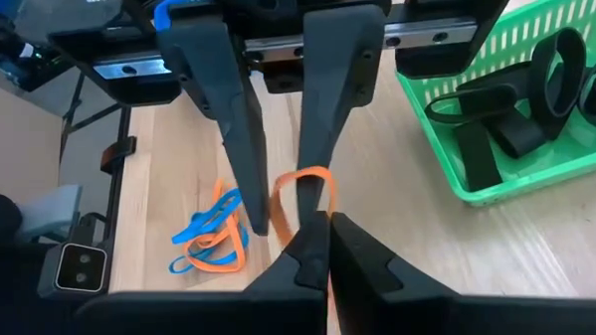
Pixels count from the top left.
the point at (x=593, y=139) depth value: 203 mm
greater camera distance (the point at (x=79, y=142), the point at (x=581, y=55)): the point at (x=79, y=142)
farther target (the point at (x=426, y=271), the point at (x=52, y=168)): the point at (x=52, y=168)
